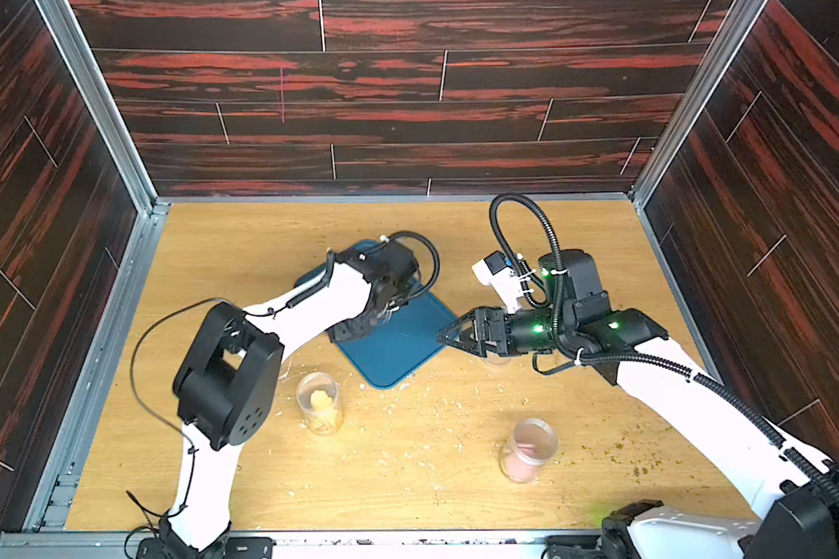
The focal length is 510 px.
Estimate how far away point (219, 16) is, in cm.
90.1
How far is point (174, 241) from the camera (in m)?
1.157
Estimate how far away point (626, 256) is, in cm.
113.3
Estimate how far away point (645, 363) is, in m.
0.525
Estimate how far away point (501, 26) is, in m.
0.907
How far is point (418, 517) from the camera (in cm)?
80.0
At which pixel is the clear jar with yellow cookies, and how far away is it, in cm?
(319, 395), 86.0 cm
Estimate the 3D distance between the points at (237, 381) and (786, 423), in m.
0.876
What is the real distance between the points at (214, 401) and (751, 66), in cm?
102.8
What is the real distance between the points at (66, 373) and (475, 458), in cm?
74.8
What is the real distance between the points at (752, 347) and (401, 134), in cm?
76.6
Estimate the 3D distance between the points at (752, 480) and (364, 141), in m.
0.871
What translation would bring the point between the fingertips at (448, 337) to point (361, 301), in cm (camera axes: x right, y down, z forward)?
-12.9, -6.5, -10.8
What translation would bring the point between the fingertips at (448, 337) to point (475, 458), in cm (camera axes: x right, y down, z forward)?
5.9, 21.6, 8.5
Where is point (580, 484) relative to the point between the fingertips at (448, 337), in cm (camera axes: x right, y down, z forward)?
22.2, 24.8, 6.0
